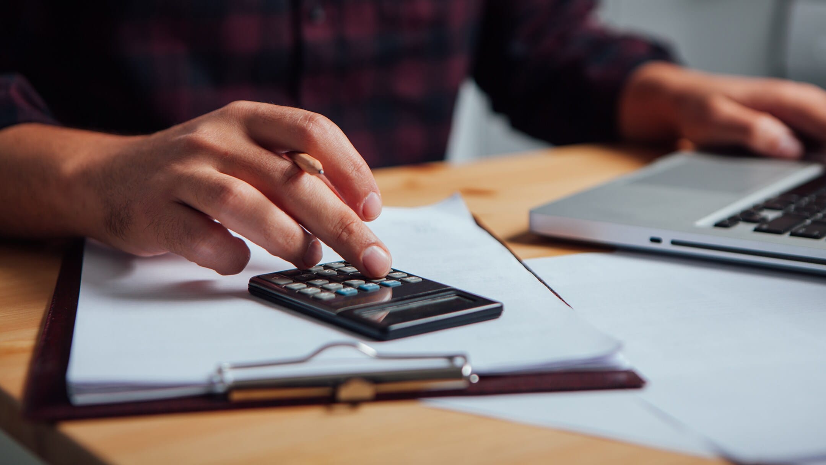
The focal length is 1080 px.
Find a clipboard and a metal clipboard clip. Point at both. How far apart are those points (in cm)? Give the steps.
Clipboard: pixel (245, 395), depth ~ 36.7 cm
Metal clipboard clip: pixel (343, 380), depth ~ 36.8 cm
Gap across the image ~ 3.4 cm
Depth gap = 36.8 - 36.7 = 0.1 cm
Straight-line distance = sqrt(gap across the image**2 + depth gap**2) = sqrt(3.4**2 + 0.1**2) = 3.4 cm
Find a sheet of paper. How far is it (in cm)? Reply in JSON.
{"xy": [249, 328], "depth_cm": 40.9}
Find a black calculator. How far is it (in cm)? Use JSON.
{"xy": [373, 301], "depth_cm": 41.9}
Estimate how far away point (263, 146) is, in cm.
49.3
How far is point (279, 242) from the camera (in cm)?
46.3
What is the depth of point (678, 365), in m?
0.397
